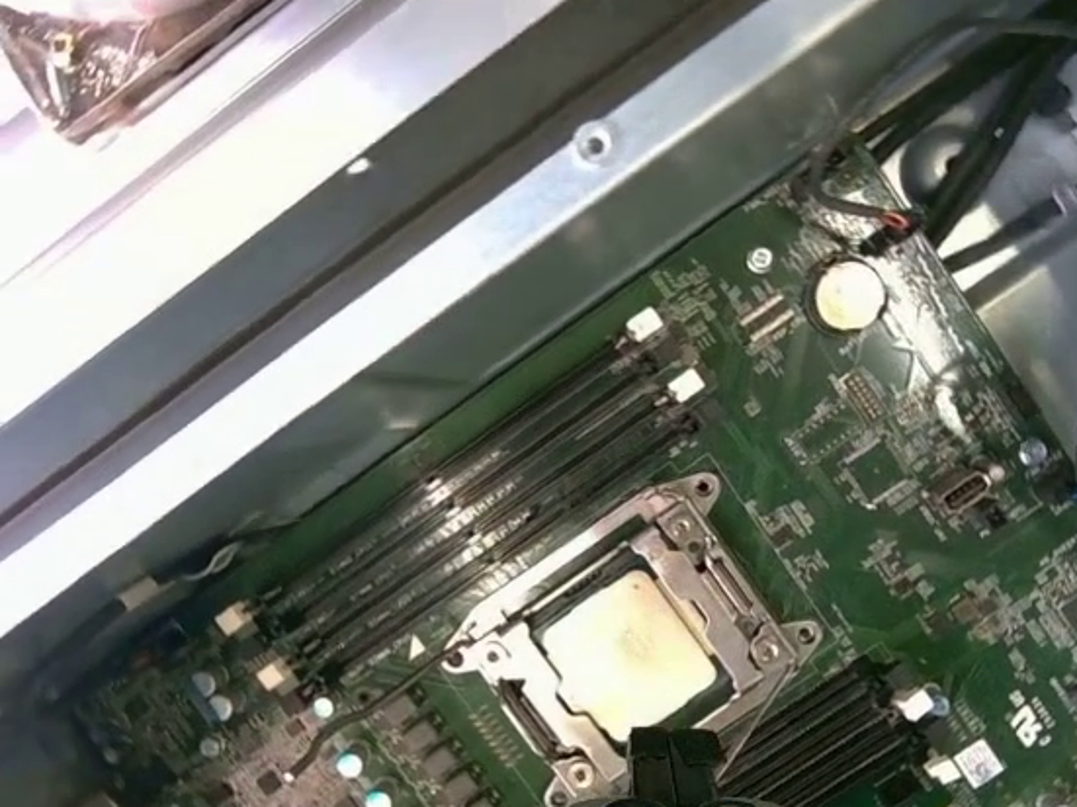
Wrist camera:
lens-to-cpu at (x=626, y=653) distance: 238 millimetres
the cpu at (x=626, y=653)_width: 45 millimetres
